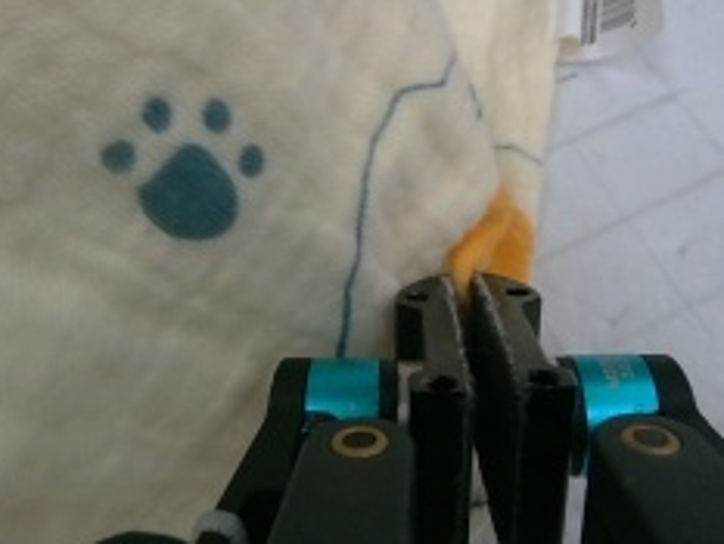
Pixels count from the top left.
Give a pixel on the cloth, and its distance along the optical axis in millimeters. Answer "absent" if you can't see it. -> (41, 321), 103 mm
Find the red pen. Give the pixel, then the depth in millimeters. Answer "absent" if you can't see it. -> absent
